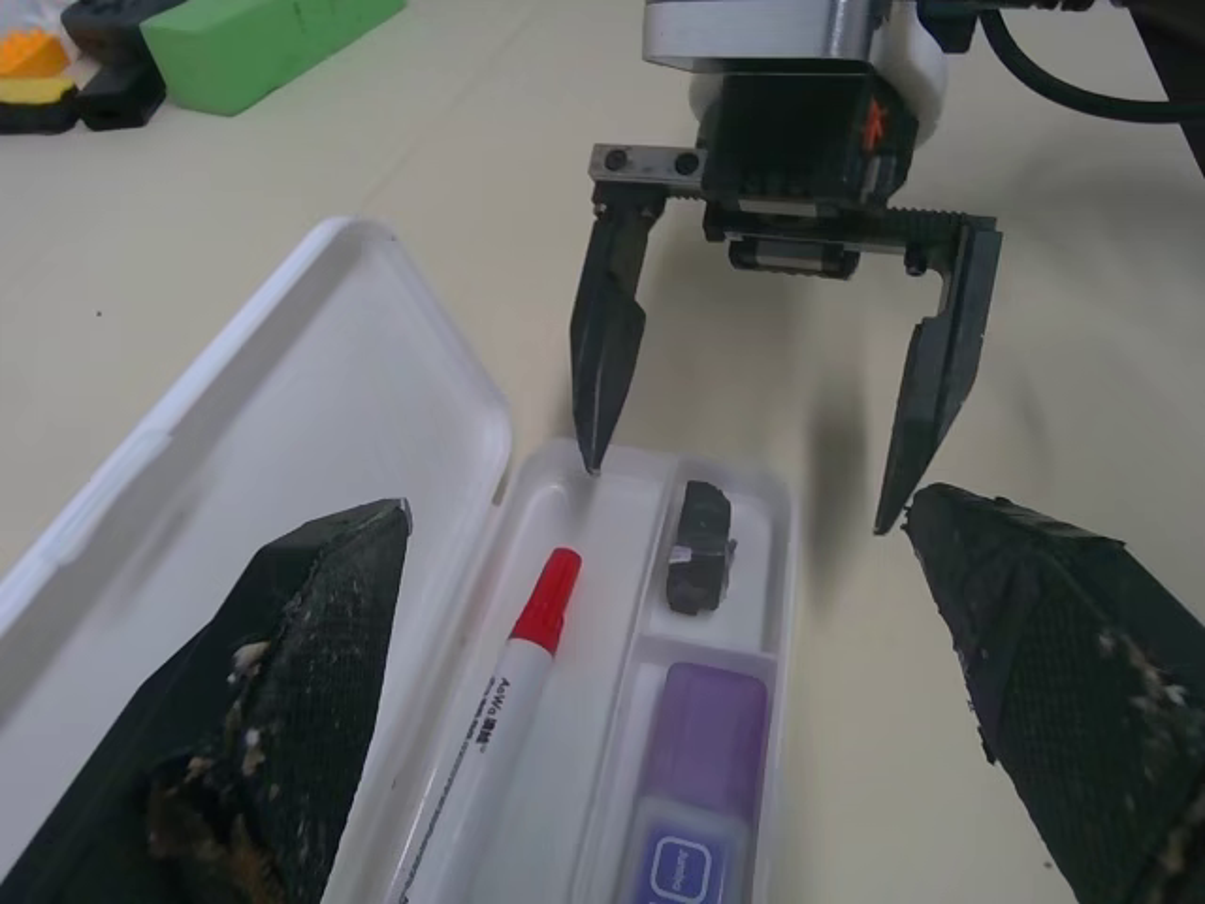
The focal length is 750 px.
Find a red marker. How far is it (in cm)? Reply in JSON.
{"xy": [458, 829], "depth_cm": 16.9}
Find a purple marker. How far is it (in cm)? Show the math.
Location: (697, 805)
Opposite edges: (642, 781), (757, 799)
Size in pixels = sqrt((757 - 642)**2 + (799 - 781)**2) = 116 px
Actual size ~ 2.6 cm
Depth = focal length * actual size / size in pixels = 750 * 2.6 / 116 = 16.8 cm
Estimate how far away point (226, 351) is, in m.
0.147
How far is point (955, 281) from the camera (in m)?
0.171
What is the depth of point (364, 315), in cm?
18.9
